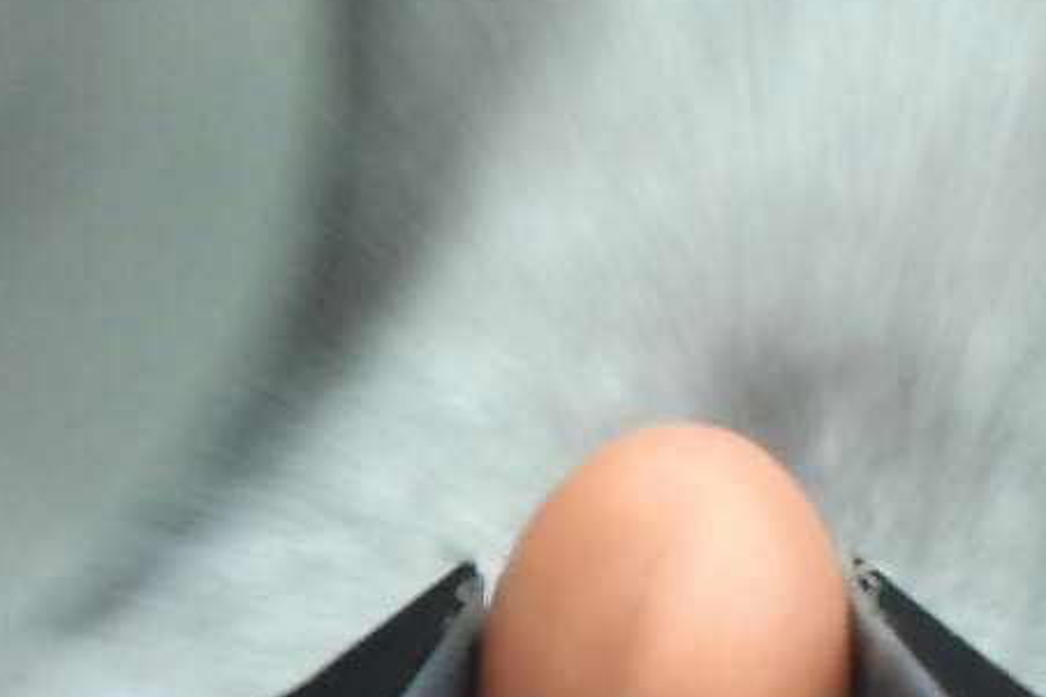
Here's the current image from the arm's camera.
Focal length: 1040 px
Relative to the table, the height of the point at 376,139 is 0 mm.
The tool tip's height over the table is 54 mm.
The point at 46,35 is 39 mm above the table.
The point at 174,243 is 43 mm above the table.
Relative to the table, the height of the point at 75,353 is 42 mm.
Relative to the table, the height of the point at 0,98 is 39 mm.
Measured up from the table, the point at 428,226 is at 0 mm.
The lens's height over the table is 178 mm.
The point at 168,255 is 43 mm above the table.
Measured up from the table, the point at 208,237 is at 43 mm.
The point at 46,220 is 41 mm above the table.
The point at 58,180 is 41 mm above the table.
